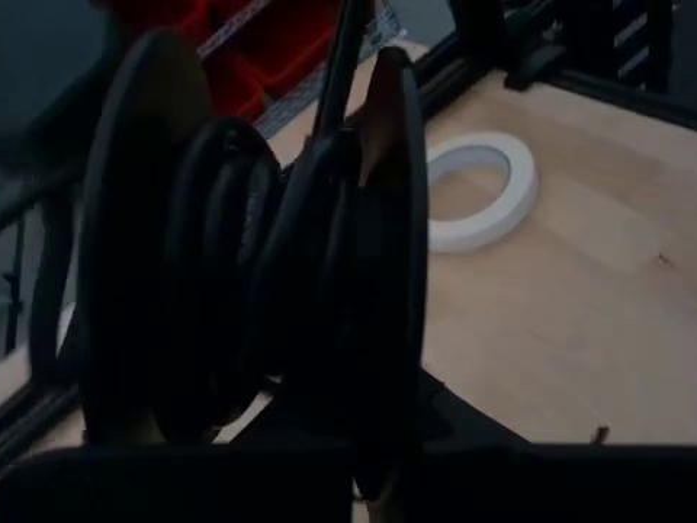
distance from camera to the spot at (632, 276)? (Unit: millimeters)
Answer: 296 mm.
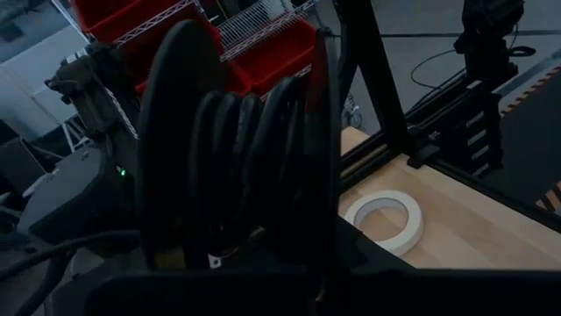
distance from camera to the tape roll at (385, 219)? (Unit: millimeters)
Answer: 430 mm.
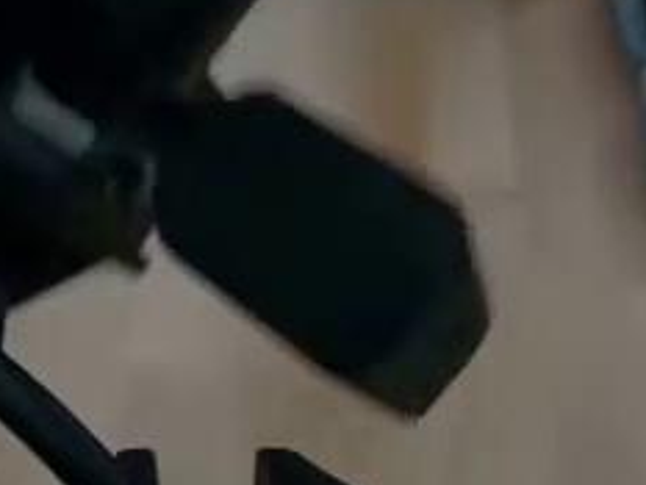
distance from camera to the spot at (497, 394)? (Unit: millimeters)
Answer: 397 mm.
